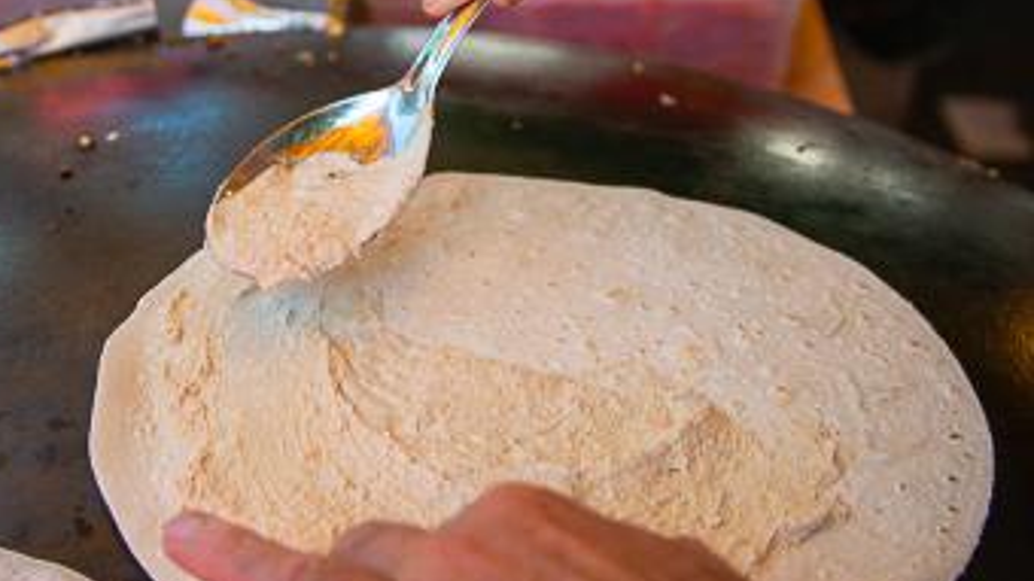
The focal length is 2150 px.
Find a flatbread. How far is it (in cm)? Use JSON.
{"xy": [561, 393], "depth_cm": 76.4}
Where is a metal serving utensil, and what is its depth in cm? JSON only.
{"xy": [366, 111], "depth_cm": 82.6}
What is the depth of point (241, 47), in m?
0.906
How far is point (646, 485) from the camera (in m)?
0.737
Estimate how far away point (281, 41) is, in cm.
91.0
